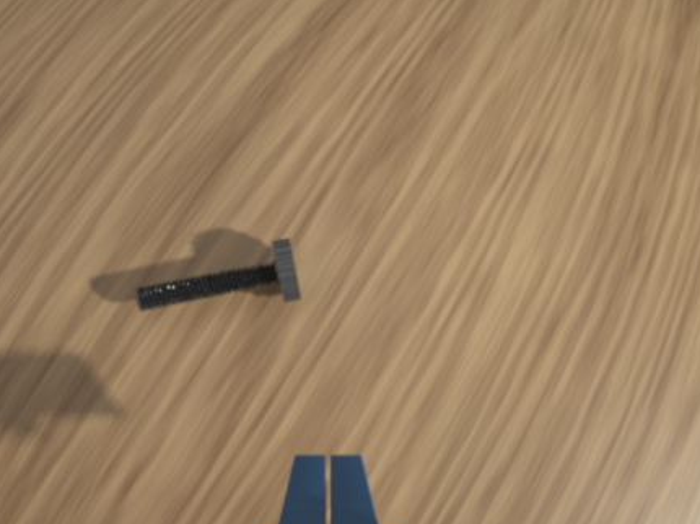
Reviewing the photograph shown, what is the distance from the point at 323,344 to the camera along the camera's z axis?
7.19 inches

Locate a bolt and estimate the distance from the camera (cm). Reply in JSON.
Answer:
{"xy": [227, 282], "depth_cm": 17.6}

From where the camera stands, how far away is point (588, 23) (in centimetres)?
23.5

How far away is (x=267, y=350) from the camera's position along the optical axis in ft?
0.595

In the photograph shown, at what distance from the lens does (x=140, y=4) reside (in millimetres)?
230

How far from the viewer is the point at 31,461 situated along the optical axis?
0.165 metres

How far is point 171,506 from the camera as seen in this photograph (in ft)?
0.535
